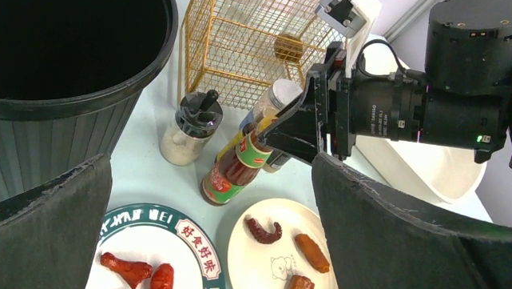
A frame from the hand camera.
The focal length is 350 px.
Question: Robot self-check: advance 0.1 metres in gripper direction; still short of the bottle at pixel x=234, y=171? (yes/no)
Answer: Yes

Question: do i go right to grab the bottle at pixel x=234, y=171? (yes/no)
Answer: Yes

